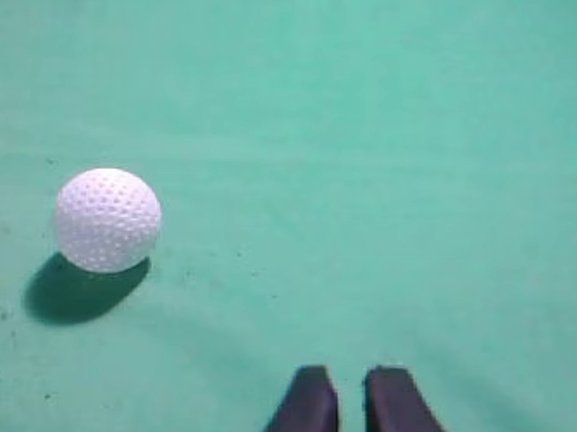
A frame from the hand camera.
Judging by eye, the ball at (x=109, y=212) is 30.8 cm from the camera.
